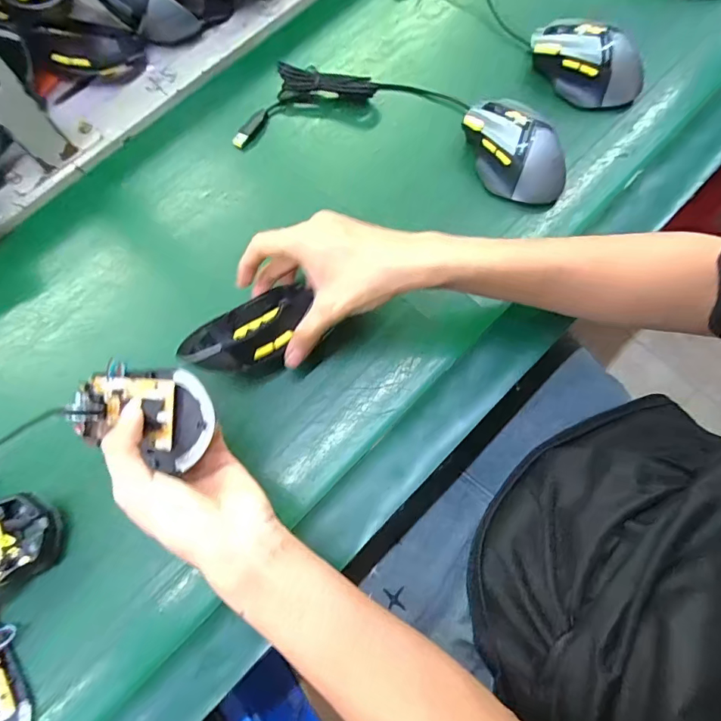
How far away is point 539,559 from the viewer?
340mm

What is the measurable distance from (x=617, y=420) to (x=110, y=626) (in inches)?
18.64

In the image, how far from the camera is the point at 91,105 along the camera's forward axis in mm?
487

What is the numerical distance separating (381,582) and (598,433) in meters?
0.255

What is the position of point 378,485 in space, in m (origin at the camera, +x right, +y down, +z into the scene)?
(0.016, 0.104, 0.357)

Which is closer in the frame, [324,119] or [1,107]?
[1,107]

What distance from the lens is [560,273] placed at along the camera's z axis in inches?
12.56

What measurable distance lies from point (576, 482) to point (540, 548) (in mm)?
63

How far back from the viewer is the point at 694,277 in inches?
12.22

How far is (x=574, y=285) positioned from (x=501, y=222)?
153mm

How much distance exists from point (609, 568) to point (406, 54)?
0.527 meters

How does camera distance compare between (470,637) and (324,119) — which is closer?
(470,637)

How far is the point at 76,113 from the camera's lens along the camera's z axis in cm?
48.1

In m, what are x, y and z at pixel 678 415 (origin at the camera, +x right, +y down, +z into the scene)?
(0.299, 0.053, 0.403)

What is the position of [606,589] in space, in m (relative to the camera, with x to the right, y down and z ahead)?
(0.178, 0.167, 0.302)

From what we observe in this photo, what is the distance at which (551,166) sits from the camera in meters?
0.413

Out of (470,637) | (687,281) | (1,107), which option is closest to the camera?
(687,281)

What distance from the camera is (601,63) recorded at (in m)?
0.443

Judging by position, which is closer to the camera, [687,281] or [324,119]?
[687,281]

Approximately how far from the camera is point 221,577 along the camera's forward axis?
0.264 metres

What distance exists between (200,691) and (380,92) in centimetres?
56.8

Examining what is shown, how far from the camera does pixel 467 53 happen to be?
0.496 meters

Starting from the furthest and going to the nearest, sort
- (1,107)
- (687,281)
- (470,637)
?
(1,107) > (470,637) > (687,281)
